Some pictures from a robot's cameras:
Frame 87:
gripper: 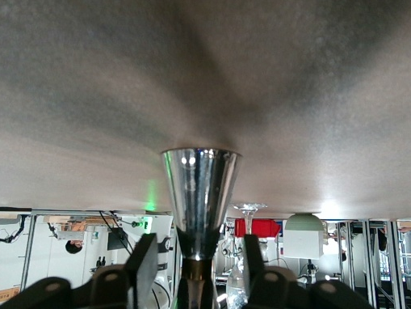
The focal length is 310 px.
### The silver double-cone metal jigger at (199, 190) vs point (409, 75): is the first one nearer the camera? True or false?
False.

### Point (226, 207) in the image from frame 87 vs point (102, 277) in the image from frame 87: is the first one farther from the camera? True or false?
True.

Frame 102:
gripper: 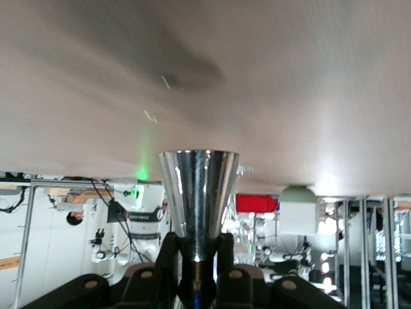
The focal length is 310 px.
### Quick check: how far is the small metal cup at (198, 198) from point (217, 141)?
They're about 175 mm apart.

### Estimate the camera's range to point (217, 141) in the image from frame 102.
Somewhere near 303 mm.

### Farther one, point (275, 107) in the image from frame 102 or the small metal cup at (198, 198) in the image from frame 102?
My answer is point (275, 107) in the image from frame 102.

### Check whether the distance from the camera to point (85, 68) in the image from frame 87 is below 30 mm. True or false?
False.

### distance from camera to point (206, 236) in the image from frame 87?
It's 146 mm away.

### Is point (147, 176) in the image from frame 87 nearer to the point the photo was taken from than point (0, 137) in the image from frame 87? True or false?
False.

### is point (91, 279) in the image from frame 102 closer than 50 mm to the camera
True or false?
False.

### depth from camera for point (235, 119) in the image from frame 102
Around 216 mm.

